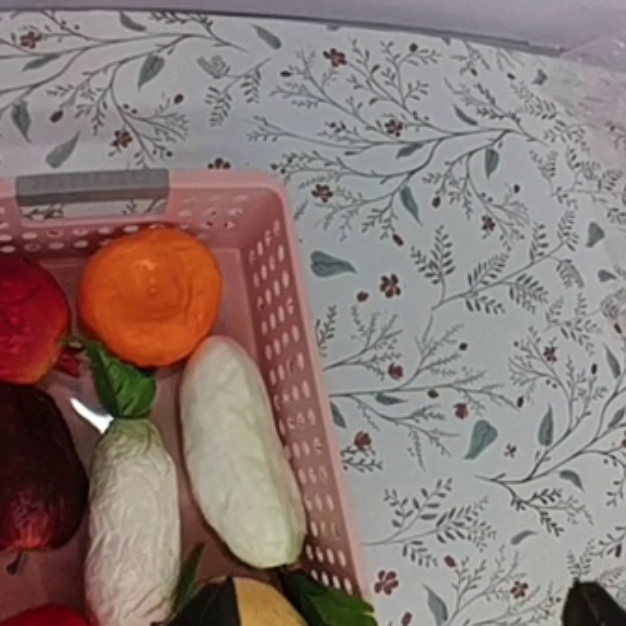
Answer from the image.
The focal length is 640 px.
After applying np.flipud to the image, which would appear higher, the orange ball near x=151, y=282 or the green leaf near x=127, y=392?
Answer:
the green leaf
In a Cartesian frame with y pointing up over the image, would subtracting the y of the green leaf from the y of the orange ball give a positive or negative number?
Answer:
positive
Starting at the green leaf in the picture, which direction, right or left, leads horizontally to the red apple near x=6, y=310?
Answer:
left
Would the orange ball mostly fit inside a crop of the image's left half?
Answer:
yes
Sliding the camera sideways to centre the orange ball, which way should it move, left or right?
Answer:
left
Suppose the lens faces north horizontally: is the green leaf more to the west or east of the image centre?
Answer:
west
